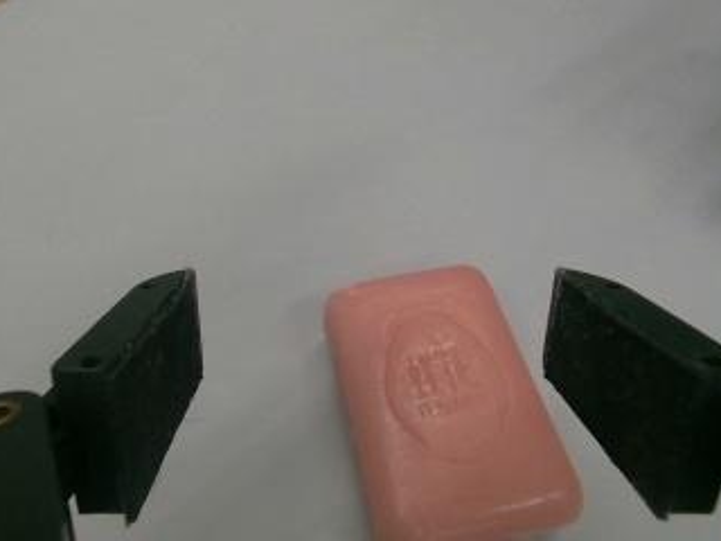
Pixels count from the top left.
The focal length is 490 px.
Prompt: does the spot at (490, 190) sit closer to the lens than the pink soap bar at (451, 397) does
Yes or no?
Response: No

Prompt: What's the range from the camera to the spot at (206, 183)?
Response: 0.204 meters.

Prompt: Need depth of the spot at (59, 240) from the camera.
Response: Around 0.184 meters.

